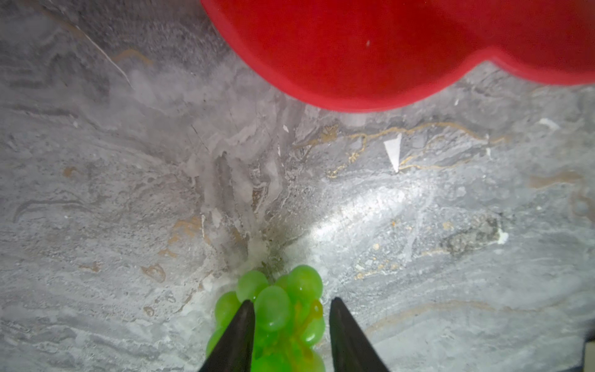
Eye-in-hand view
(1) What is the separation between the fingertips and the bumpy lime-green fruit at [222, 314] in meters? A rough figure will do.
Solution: 0.06 m
